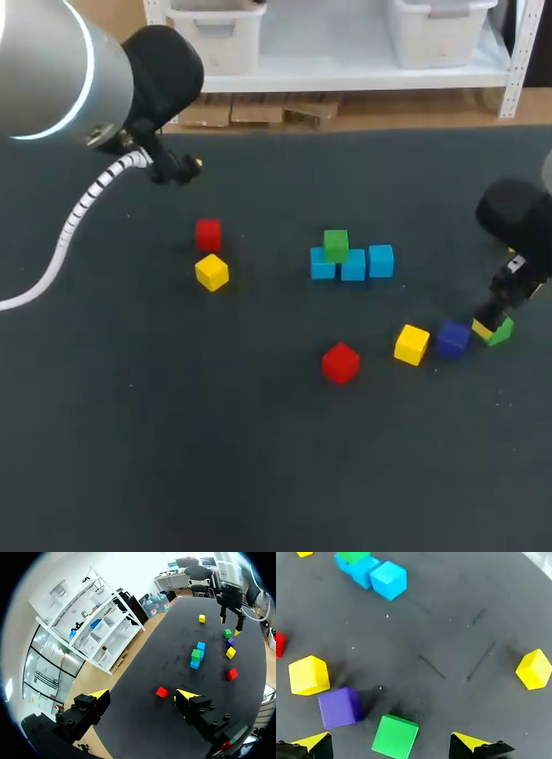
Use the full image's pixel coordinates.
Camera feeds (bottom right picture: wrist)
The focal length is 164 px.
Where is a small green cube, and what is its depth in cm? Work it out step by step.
Location: (395, 736)
Endpoints: (377, 730), (413, 744)
Apparent size = sqrt((413 - 377)^2 + (744 - 730)^2) = 39 px
Real size ≈ 2.9 cm
Distance = focal length * real size / apparent size = 164 * 2.9 / 39 = 12.2 cm
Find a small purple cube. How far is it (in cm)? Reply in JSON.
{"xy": [340, 707], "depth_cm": 12.6}
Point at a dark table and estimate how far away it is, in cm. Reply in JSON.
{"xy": [470, 637], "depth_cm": 15.9}
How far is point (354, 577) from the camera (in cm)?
17.2
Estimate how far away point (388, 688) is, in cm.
15.6
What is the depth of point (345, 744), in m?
0.150
